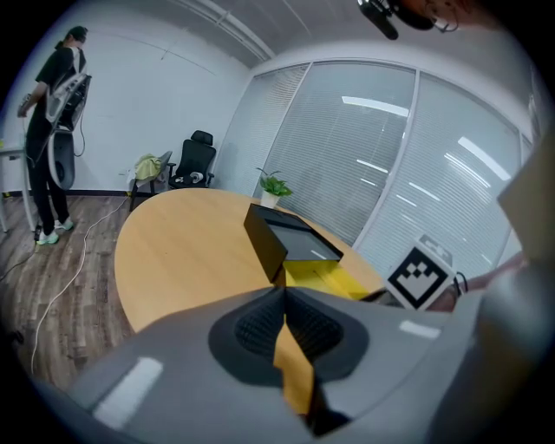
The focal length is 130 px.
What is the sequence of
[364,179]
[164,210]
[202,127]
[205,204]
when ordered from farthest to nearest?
[202,127] → [364,179] → [205,204] → [164,210]

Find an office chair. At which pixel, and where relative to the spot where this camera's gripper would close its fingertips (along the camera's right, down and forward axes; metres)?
[199, 159], offset (-1.248, -0.983, 1.598)

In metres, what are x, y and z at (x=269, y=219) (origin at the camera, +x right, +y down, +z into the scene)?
(-0.030, -0.002, 0.363)

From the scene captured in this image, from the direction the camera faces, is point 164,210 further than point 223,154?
No

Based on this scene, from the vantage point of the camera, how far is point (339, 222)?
0.89 metres

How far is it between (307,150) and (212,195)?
2.793 ft

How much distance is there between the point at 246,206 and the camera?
0.64m

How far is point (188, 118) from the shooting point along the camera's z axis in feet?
4.54

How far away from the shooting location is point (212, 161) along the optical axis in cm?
187.6

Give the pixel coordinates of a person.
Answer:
[52,130]

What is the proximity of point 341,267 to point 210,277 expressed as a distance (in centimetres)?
30.5

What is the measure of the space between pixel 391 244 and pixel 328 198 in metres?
0.55

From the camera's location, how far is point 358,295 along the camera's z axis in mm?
260

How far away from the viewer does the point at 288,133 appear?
3.648 ft

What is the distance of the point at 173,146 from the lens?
57.52 inches

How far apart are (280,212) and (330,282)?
278 millimetres

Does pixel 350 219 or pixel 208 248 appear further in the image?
pixel 350 219

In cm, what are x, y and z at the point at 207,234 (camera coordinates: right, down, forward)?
(-17.8, 3.5, 29.6)

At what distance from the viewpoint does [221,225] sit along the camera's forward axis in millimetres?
364
